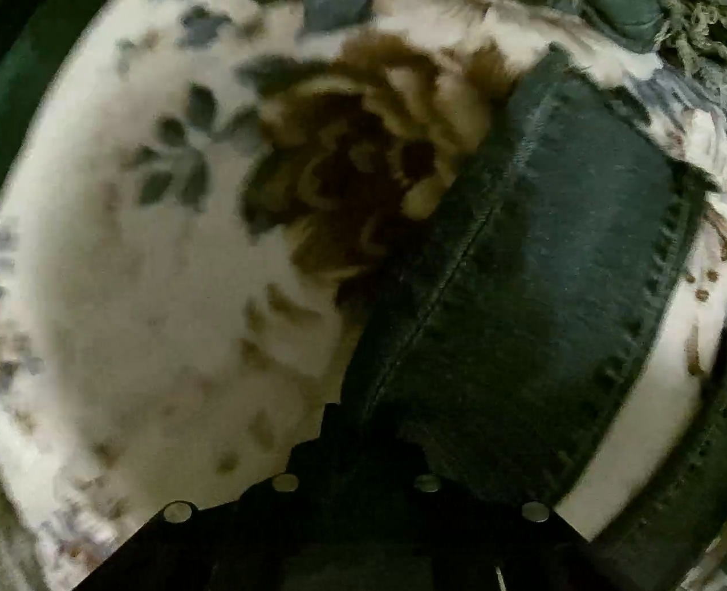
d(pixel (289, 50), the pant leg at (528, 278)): 12 centimetres.
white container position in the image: Not in this picture.
